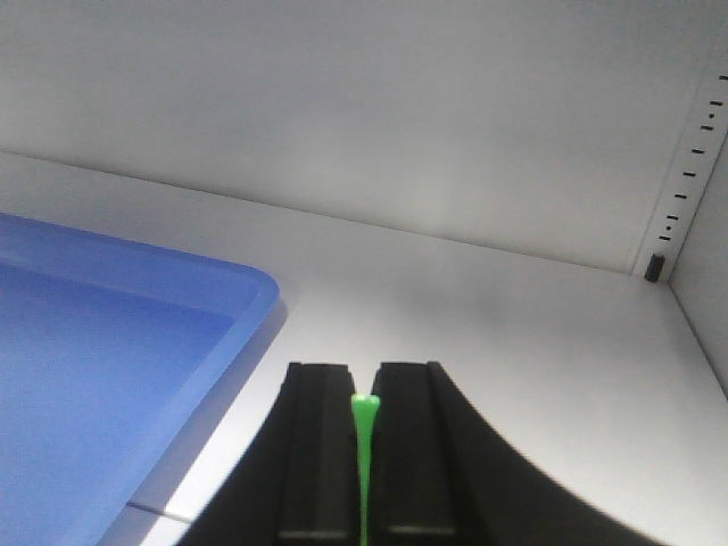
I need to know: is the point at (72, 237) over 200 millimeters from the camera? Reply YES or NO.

YES

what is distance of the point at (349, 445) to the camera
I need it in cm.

8.9 centimeters

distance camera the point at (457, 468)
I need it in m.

0.080 meters

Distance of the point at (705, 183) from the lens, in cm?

46.5 centimeters

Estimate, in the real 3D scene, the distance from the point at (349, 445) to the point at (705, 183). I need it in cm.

47.7 centimeters

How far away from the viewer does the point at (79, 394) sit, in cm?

30.1 centimeters

